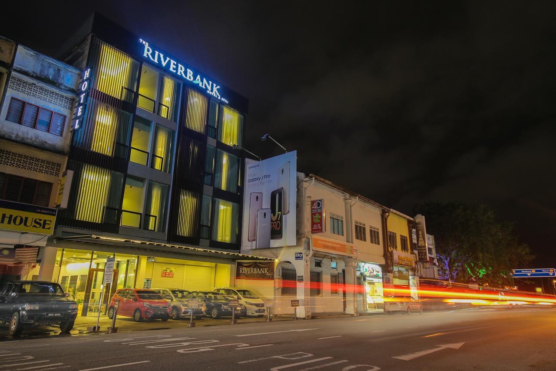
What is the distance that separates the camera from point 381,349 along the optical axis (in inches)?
363

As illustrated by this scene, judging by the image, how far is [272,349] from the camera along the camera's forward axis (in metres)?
8.80

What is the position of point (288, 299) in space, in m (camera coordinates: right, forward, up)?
(0.74, 25.59, -8.27)

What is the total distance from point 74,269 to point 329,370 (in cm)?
1850

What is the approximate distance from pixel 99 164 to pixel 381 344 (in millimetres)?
17718

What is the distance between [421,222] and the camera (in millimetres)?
41469

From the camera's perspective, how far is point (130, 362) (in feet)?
23.1

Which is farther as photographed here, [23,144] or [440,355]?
[23,144]

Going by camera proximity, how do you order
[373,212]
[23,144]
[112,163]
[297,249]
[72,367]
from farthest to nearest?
[373,212], [297,249], [112,163], [23,144], [72,367]

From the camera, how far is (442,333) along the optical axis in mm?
12992

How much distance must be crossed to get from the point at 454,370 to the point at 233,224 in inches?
859

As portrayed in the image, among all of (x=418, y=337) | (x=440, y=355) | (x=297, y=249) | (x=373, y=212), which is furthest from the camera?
(x=373, y=212)

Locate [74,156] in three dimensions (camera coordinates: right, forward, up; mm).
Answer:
(-11149, 19219, 1594)

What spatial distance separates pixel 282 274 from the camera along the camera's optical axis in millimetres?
26344

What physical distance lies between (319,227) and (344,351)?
16029 mm

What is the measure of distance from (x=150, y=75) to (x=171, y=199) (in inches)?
355

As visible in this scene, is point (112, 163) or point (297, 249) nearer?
point (112, 163)

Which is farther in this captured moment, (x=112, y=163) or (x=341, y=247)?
(x=341, y=247)

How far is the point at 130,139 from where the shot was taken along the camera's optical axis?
72.2 ft

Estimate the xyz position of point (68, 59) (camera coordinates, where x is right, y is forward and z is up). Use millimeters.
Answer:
(-13405, 22484, 8046)

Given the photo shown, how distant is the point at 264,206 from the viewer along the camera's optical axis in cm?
2658

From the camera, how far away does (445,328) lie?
1513cm

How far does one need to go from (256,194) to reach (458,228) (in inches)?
1369
